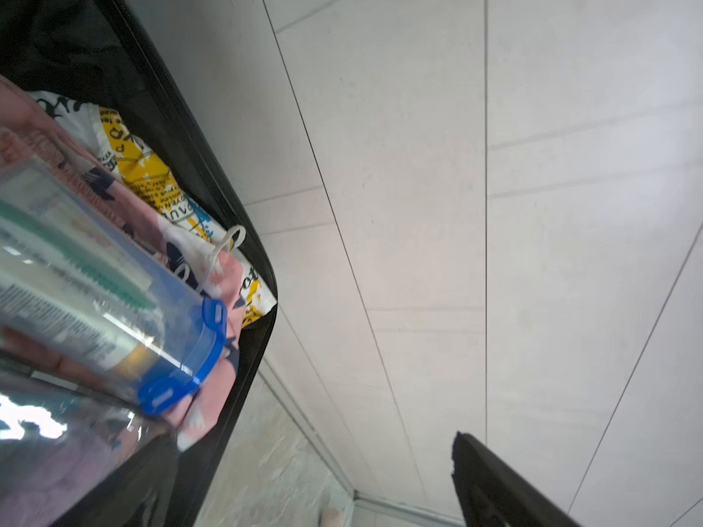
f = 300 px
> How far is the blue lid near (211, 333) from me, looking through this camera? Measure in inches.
~8.5 inches
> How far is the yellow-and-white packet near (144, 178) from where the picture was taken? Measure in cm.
~20.1 centimeters
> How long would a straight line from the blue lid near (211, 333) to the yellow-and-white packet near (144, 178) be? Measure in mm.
~118 millimeters
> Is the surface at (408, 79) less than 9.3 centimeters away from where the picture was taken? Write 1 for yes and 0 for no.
0
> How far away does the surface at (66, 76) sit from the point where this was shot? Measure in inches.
~7.7 inches
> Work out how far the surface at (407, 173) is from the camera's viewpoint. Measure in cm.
~26.0 centimeters
